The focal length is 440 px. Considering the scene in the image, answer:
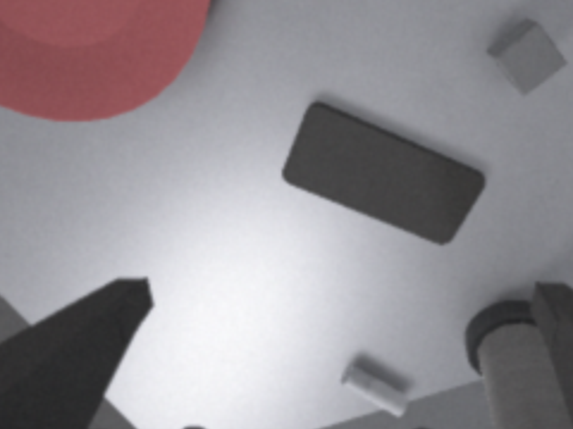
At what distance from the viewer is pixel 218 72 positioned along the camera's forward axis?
33.9 centimetres

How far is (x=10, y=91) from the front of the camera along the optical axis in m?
0.36

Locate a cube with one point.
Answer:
(526, 56)

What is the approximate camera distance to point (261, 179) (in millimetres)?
377

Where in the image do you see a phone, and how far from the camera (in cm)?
(380, 175), 34.2 cm

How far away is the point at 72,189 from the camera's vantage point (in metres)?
0.42

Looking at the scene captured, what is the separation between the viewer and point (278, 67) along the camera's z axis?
0.33 meters

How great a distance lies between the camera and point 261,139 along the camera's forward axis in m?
0.36

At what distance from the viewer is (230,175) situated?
0.38m

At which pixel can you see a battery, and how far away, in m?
[373, 389], 0.449 m

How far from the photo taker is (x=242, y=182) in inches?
15.06
